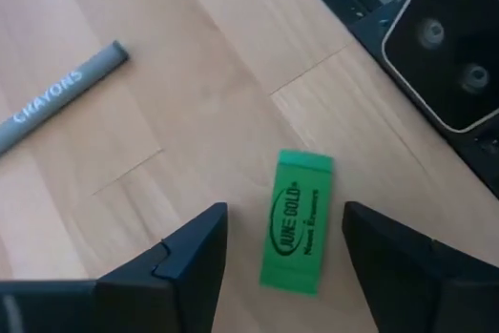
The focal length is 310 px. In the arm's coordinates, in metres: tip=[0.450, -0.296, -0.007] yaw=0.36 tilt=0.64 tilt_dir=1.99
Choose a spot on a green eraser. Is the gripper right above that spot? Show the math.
Green eraser: pixel (298, 221)
Spot straight below the gripper: (288, 218)
Offset right in the picture: about 0.002 m
Offset up in the picture: about -0.002 m
Picture right, in the arm's axes = (cos(yaw), sin(yaw)) = (cos(0.36), sin(0.36)) = (0.936, 0.352)
Picture up, in the arm's axes = (-sin(yaw), cos(yaw)) = (-0.352, 0.936)
Move = offset right * picture right + offset up * picture up = 0.002 * (0.936, 0.352) + (-0.002) * (-0.352, 0.936) = (0.003, -0.001) m
Goal = tip + move = (0.450, -0.296) + (0.003, -0.001) = (0.453, -0.297) m
Distance to move = sqrt(0.003^2 + (-0.001)^2) = 0.003 m
Lined up (within 0.02 m)? 0.003 < 0.02, so yes
